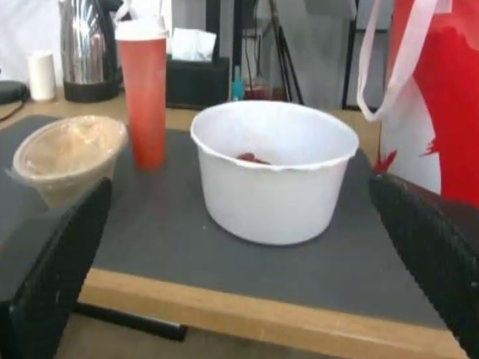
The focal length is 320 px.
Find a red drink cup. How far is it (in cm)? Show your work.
Location: (143, 91)
Edges: (125, 97), (165, 91)
Span in pixels = √((165 - 125)² + (97 - 91)²) = 40 px
Physical span ≈ 6.7 cm
Depth = focal length · physical span / span in pixels = 320 · 6.7 / 40 = 53.6 cm
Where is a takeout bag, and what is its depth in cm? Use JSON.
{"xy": [470, 78], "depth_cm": 32.0}
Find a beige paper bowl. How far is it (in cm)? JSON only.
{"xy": [70, 153], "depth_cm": 53.0}
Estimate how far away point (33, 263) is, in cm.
7.7
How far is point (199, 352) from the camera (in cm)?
125.3
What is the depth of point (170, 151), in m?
0.644
